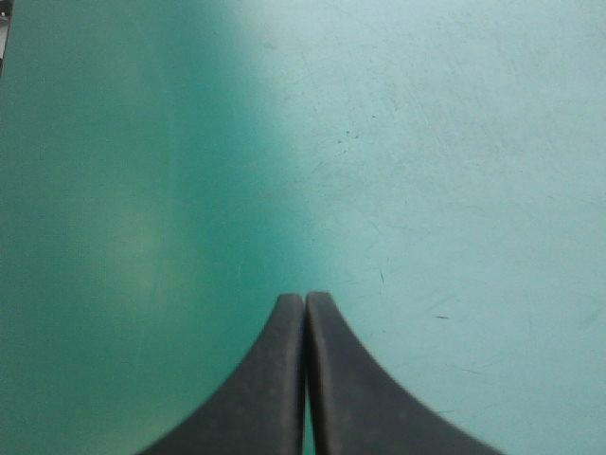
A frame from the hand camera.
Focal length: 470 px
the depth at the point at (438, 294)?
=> 34cm.
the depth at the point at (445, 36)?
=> 46cm.
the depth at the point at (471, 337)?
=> 33cm.
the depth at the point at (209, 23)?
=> 53cm.
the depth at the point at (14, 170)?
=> 47cm.
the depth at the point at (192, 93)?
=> 48cm.
